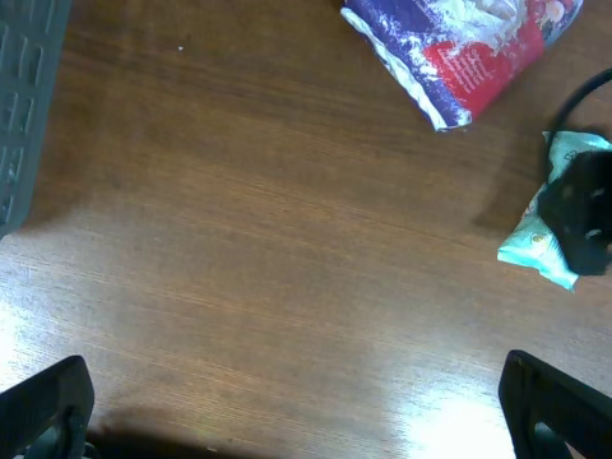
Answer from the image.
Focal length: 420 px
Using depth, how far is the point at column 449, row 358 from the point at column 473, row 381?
32 millimetres

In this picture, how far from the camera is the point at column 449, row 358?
376 millimetres

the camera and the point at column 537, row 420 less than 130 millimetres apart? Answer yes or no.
Yes

